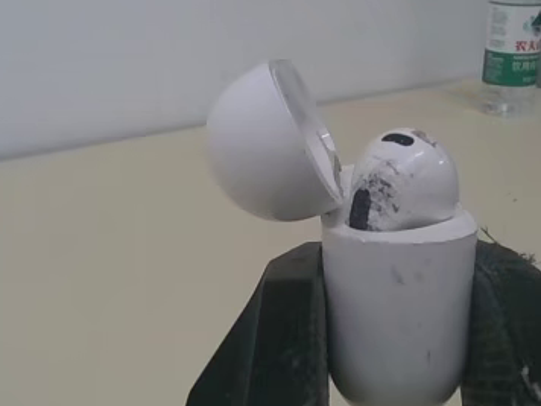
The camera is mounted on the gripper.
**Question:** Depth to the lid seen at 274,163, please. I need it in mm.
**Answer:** 73

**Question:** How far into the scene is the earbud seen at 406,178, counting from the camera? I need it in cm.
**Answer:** 7.5

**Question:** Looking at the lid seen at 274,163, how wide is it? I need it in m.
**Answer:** 0.015

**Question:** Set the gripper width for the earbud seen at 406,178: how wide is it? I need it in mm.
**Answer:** 14

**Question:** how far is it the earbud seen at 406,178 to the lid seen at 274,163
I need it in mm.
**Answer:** 16

